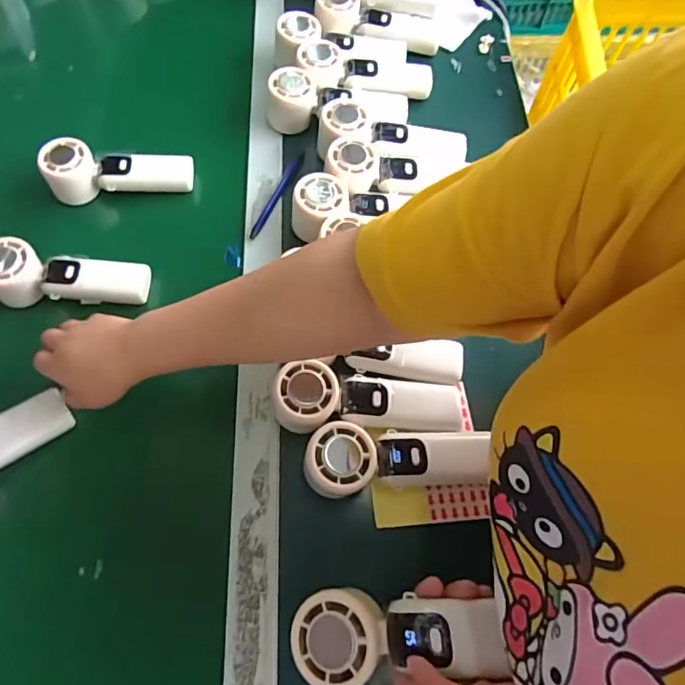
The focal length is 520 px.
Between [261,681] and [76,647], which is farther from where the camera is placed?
[76,647]

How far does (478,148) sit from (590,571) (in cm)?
49.2

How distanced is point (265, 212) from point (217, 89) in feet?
0.76

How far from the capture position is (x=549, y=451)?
25.3 cm

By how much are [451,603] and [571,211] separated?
26.2 cm

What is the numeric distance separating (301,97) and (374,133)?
0.09 m

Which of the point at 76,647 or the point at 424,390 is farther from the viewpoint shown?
the point at 76,647

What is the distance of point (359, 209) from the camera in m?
0.54

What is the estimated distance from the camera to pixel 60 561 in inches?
24.66

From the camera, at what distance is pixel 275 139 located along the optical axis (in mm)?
609

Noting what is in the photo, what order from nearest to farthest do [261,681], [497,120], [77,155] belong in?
[261,681] → [77,155] → [497,120]

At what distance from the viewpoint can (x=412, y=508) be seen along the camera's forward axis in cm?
46.4

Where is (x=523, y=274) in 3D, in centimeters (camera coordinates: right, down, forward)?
(8.3, -3.3, 25.1)

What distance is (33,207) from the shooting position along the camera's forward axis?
1.843 ft

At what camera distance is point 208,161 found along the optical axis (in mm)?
636

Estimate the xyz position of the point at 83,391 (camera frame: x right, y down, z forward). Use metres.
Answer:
(-0.217, 0.040, 0.414)

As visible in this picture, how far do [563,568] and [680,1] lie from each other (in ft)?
2.22

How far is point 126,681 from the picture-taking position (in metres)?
0.56

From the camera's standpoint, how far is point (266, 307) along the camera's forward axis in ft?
1.12

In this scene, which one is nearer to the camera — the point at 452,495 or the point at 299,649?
the point at 299,649

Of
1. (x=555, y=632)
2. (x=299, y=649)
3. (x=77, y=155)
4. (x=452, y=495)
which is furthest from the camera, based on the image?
(x=77, y=155)

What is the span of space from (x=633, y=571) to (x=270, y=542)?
293 millimetres

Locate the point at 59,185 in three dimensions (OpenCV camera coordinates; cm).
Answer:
(-31.8, -17.7, 53.9)
